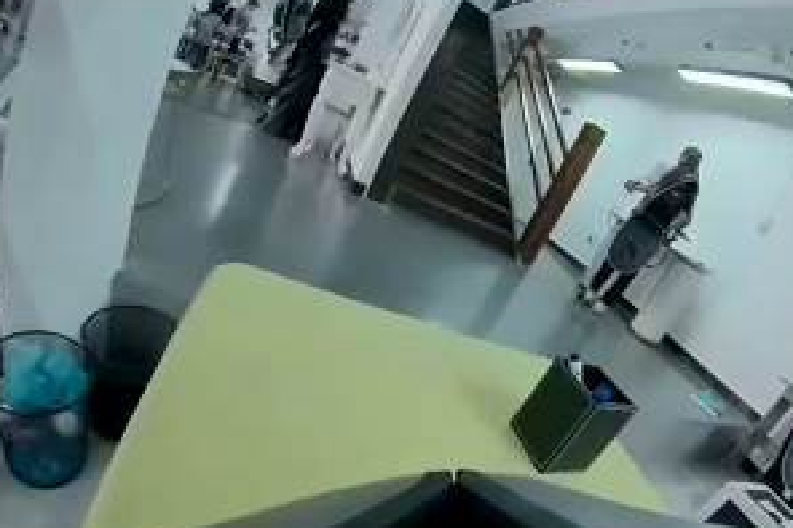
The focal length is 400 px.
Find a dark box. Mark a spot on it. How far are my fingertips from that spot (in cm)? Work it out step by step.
Where the fingertips would meet: pixel (475, 461), depth ~ 11.0 cm
Dark box: pixel (574, 414), depth ~ 44.0 cm
Ahead = object depth - fingertip depth = 44.0 - 11.0 = 33.0 cm
Right of the fingertips ~ 13.7 cm
Down from the fingertips ~ 10.6 cm
Distance = sqrt(ahead**2 + right**2 + down**2) = sqrt(33.0**2 + 13.7**2 + 10.6**2) = 37.3 cm
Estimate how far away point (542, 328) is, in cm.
220.7
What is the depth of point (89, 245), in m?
0.716
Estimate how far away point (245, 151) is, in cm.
235.2
